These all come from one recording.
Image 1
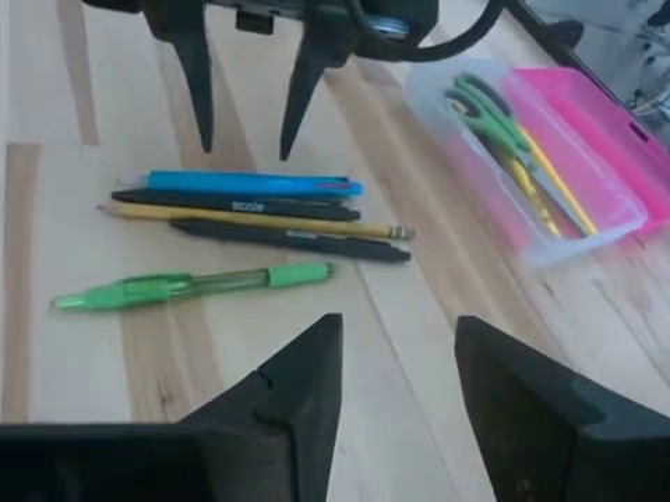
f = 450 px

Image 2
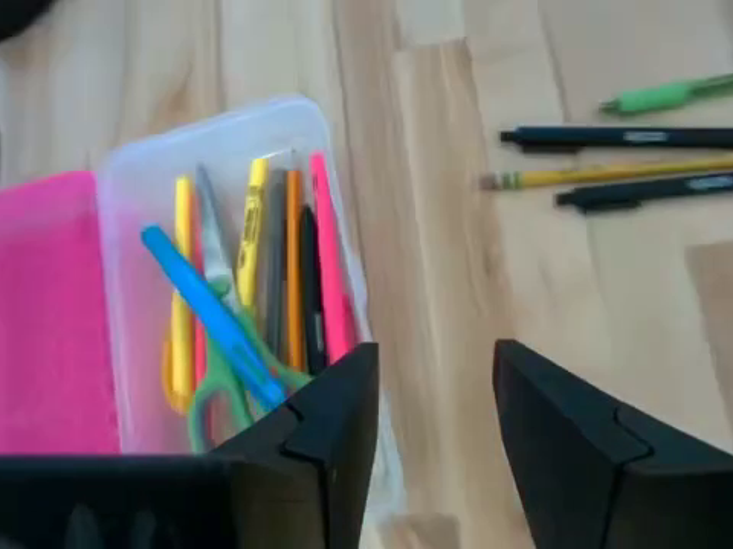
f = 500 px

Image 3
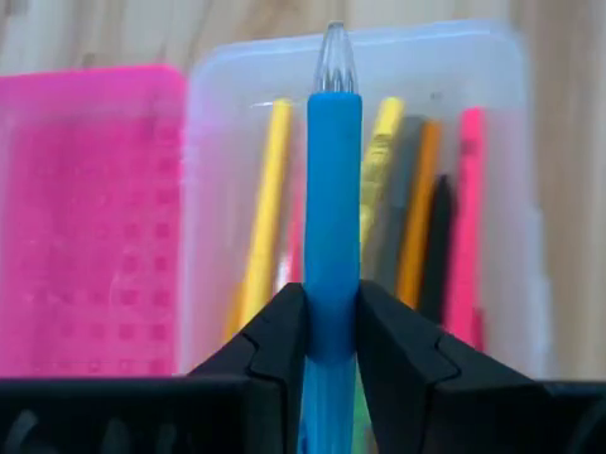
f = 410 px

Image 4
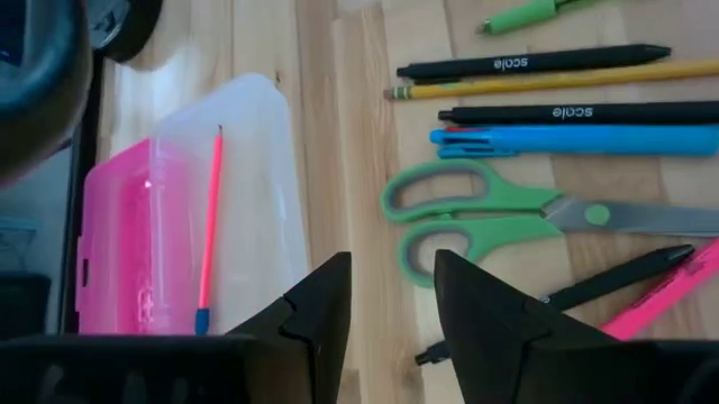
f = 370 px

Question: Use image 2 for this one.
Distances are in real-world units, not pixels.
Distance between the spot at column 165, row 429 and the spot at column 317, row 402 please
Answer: 21.6cm

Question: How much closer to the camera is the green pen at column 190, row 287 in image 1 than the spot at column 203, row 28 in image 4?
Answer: 15.0cm

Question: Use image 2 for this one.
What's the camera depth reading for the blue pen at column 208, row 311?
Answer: 25.7cm

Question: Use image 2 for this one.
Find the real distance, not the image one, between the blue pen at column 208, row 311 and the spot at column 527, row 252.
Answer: 16.9cm

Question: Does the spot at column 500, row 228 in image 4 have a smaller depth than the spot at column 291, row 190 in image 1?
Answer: yes

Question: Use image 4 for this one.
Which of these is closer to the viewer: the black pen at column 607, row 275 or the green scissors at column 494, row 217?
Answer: the black pen

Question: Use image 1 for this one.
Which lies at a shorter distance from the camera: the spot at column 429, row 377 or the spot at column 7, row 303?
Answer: the spot at column 7, row 303

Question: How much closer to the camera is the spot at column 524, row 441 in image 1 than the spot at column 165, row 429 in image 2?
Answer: 18.9cm

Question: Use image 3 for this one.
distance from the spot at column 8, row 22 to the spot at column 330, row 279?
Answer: 28.7cm

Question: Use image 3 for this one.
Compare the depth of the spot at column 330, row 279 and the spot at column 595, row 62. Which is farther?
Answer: the spot at column 595, row 62

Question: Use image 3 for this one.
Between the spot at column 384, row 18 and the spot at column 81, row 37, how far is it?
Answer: 17.5cm

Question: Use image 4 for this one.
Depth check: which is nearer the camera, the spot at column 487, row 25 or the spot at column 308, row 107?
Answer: the spot at column 487, row 25

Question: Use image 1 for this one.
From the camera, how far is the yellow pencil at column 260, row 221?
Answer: 27.1cm

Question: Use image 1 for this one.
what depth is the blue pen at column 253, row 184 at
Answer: 28.1cm

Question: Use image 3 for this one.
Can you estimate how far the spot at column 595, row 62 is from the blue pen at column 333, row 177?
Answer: 15.8cm

